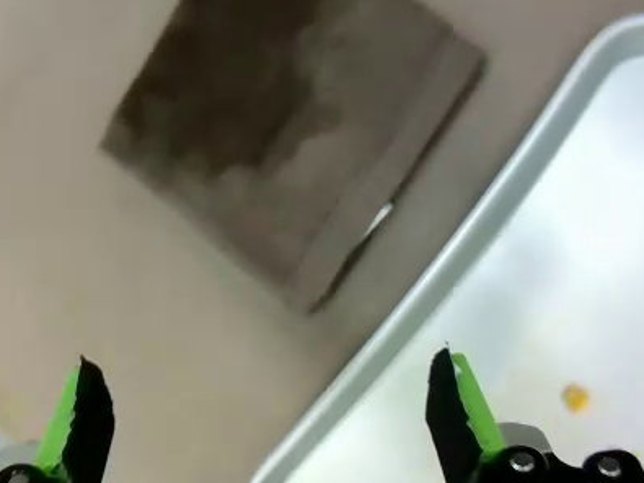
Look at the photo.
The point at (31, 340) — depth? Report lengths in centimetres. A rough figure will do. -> 37
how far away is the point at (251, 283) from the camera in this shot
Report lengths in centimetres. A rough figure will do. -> 32
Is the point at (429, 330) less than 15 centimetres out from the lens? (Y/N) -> N
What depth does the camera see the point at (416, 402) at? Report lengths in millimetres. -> 302
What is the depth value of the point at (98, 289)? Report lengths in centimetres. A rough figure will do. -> 35
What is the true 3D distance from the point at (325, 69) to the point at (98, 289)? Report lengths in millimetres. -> 191
